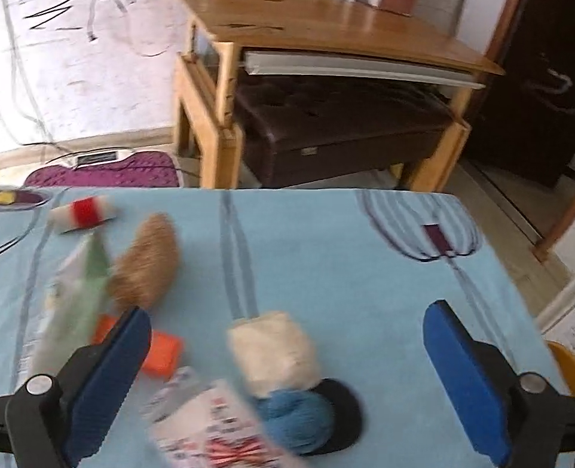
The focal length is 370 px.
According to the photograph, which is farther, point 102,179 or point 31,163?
point 31,163

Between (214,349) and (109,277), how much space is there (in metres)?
0.083

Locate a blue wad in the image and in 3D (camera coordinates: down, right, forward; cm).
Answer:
(294, 416), at (9.3, 0.4, 17.2)

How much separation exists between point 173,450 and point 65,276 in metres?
0.124

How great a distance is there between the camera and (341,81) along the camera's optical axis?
4.132 ft

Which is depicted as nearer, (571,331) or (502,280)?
(502,280)

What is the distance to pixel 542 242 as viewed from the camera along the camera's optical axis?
1575 millimetres

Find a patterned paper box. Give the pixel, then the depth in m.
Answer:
[222, 448], 0.163 m

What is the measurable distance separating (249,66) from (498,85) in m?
1.580

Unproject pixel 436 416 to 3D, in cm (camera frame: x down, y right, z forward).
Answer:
(13.1, 10.5, 22.3)

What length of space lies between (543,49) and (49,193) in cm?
222.5

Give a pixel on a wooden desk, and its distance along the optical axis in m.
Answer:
[330,23], 0.956 m

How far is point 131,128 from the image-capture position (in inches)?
57.55

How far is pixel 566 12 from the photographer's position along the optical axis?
4.167ft

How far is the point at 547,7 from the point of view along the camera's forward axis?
1.293m

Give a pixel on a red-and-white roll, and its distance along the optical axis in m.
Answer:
(84, 215), 0.264 m

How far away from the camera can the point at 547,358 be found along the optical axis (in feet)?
0.886

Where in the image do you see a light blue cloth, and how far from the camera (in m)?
(342,270), 0.300 m

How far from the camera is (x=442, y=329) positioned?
9.9 centimetres

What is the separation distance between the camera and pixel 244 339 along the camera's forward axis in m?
0.214

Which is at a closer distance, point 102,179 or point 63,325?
point 63,325

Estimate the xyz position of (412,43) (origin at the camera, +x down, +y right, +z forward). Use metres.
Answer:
(-0.618, 0.415, 1.038)

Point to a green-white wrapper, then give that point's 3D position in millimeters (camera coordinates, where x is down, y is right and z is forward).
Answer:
(73, 305), at (45, -128, 190)
